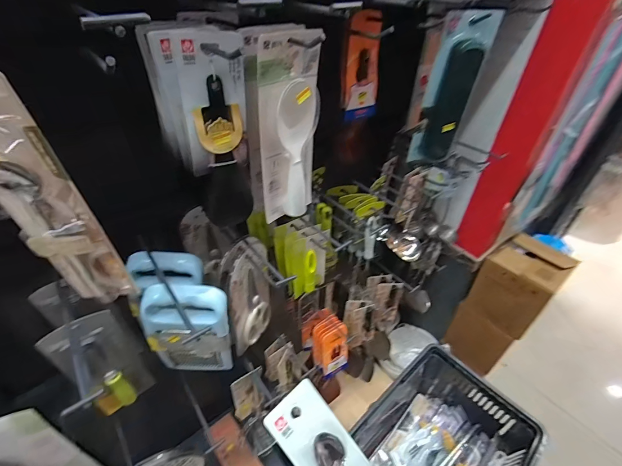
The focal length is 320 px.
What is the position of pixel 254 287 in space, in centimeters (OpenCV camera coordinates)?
(-11.9, 11.4, 66.7)

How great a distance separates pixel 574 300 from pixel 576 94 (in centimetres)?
194.6

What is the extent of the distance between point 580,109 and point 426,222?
1.630ft

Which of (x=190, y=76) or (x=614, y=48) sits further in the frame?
(x=614, y=48)

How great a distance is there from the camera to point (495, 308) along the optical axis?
3.799ft

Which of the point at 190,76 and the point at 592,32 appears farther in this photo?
the point at 592,32

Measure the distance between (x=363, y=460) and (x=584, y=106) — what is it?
3.301ft

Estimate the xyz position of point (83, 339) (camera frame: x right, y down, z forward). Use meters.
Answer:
(-0.336, 0.158, 0.471)

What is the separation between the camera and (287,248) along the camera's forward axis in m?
0.623

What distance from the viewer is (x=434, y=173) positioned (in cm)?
89.8

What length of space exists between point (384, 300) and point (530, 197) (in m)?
0.589

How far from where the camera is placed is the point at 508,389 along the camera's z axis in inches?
64.72

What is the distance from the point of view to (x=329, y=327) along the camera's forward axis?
831 mm

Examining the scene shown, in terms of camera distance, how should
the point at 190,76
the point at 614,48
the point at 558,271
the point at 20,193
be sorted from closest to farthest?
the point at 20,193, the point at 190,76, the point at 614,48, the point at 558,271

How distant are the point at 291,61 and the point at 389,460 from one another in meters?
0.941

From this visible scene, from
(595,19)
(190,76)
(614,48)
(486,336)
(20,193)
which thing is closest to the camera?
(20,193)

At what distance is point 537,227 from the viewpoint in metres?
1.496

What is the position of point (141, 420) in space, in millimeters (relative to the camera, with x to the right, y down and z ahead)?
(-528, 584, 994)

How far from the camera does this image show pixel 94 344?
1.632ft

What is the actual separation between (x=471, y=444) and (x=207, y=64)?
105.1 cm

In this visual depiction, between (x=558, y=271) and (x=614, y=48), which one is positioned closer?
(x=614, y=48)

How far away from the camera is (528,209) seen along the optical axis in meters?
1.098

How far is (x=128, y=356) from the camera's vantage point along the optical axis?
1.852 feet
